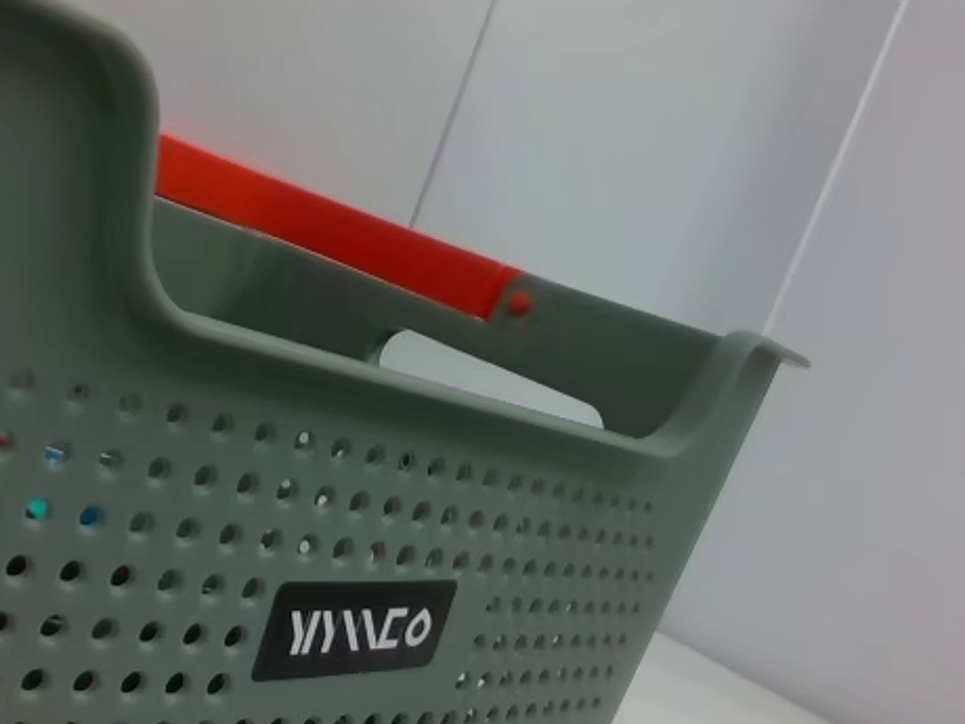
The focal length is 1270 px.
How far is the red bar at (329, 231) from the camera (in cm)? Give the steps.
Actual size ≈ 2.3 cm
Edge pixels: (321, 254), (340, 203)
Size in the image = √((340 − 321)² + (254 − 203)²) = 54 px
Depth = focal length × actual size / size in the image = 1270 × 2.3 / 54 = 54.1 cm
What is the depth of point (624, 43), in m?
0.675
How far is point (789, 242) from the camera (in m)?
0.882
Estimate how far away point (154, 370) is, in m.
0.210
